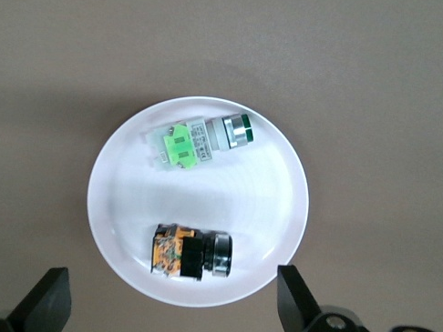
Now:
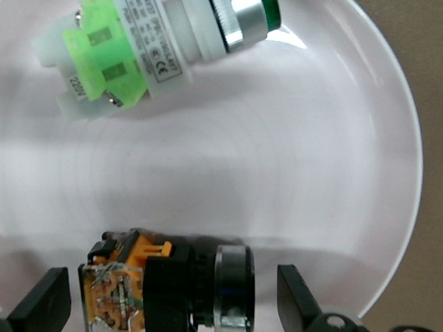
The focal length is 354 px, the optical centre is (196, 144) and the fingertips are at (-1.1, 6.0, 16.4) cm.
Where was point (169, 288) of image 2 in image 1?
[194, 250]
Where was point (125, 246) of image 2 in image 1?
[171, 230]
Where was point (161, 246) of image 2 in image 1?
[189, 232]
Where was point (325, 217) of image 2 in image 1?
[267, 226]
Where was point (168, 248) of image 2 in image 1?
[192, 233]
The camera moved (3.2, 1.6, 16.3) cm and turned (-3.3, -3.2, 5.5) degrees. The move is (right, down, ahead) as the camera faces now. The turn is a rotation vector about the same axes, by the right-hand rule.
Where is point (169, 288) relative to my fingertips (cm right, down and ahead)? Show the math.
Same point in image 1: (194, 250)
Lens distortion: small
Without the rotation = (194, 250) rotated by (3.3, 3.2, -5.5) degrees = (223, 227)
Parallax in y = 227 - 288 = -61 px
Pixels from centre = 227 - 144 = 83 px
Depth = (focal length × move down - pixels from centre × move ahead) / parallax = (354 × 1.6 - 83 × 16.3) / (-61) = (566.4 - 1352.9) / (-61) = -786.5 / (-61) = 12.9 cm
Right of the camera = (x - centre x) × depth / focal length = (169 - 196) × 12.9 / 354 = -1.0 cm
Down from the camera = (y - centre y) × depth / focal length = (288 - 144) × 12.9 / 354 = 5.2 cm
Offset = (right, down, depth) - fingertips = (-1.0, 5.2, 12.9) - (-1.1, 6.0, 16.4) = (0.1, -0.8, -3.5) cm
Is that point where the fingertips would close? maybe
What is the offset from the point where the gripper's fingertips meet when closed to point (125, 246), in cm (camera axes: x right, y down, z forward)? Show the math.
Same point in image 1: (171, 230)
Lens distortion: small
Without the rotation = (171, 230) rotated by (3.3, 3.2, -5.5) degrees = (198, 210)
Parallax in x = 198 - 125 = 73 px
Pixels from centre = 198 - 196 = 2 px
Depth = (focal length × move right - pixels from centre × move ahead) / parallax = (354 × 3.2 - 2 × 16.3) / 73 = (1132.8 - 32.6) / 73 = 1100.2 / 73 = 15.1 cm
Right of the camera = (x - centre x) × depth / focal length = (125 - 196) × 15.1 / 354 = -3.0 cm
Down from the camera = (y - centre y) × depth / focal length = (246 - 144) × 15.1 / 354 = 4.4 cm
Offset = (right, down, depth) - fingertips = (-3.0, 4.4, 15.1) - (-1.1, 6.0, 16.4) = (-1.9, -1.6, -1.3) cm
Is that point where the fingertips would close? maybe
